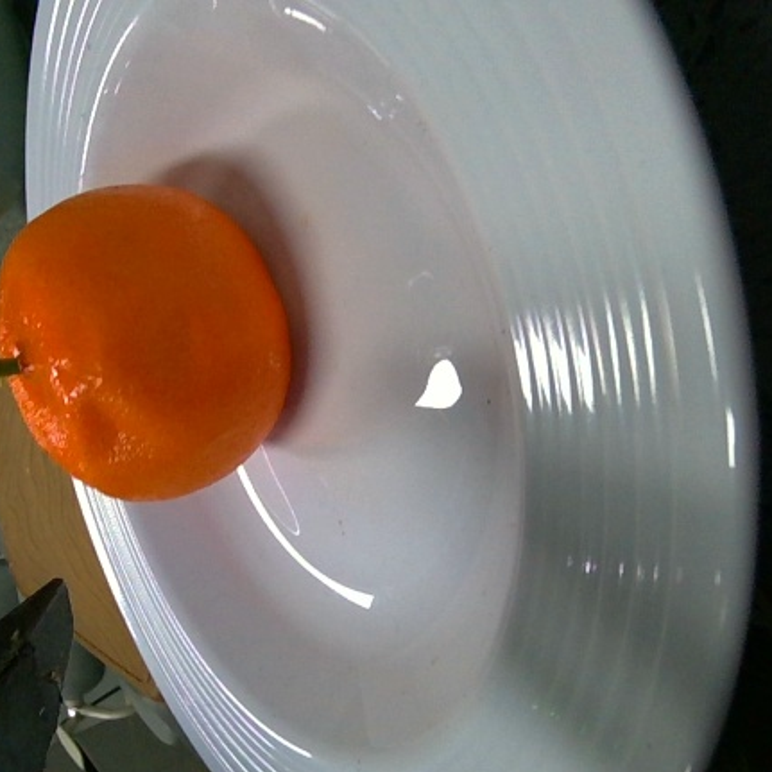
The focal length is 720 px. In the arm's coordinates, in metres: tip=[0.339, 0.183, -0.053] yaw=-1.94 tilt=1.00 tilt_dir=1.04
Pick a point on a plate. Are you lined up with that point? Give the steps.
Plate: pixel (443, 631)
Where the gripper would land if it went straight down: (509, 536)
Error right in the image ≈ -0.010 m
Error up in the image ≈ -0.025 m
Image right, in the arm's axes = (cos(yaw), sin(yaw)) = (cos(-1.94), sin(-1.94)) = (-0.361, -0.933)
Image up, in the arm's axes = (-sin(yaw), cos(yaw)) = (0.933, -0.361)
Move = error right × image right + error up × image up = -0.010 × (-0.361, -0.933) + (-0.025) × (0.933, -0.361) = (-0.020, 0.018) m
Target = tip + move = (0.339, 0.183) + (-0.020, 0.018) = (0.319, 0.201) m
Length of the move = √((-0.020)² + 0.018²) = 0.027 m
Lined up (within 0.02 m)? 0.027 ≥ 0.02, so no
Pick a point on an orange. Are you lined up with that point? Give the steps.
Orange: pixel (140, 317)
Where the gripper would land if it went straight down: (509, 536)
Error right in the image ≈ -0.066 m
Error up in the image ≈ 0.027 m
Image right, in the arm's axes = (cos(yaw), sin(yaw)) = (cos(-1.94), sin(-1.94)) = (-0.361, -0.933)
Image up, in the arm's axes = (-sin(yaw), cos(yaw)) = (0.933, -0.361)
Move = error right × image right + error up × image up = -0.066 × (-0.361, -0.933) + 0.027 × (0.933, -0.361) = (0.049, 0.052) m
Target = tip + move = (0.339, 0.183) + (0.049, 0.052) = (0.388, 0.235) m
Length of the move = √(0.049² + 0.052²) = 0.071 m
Lined up (within 0.02 m)? 0.071 ≥ 0.02, so no
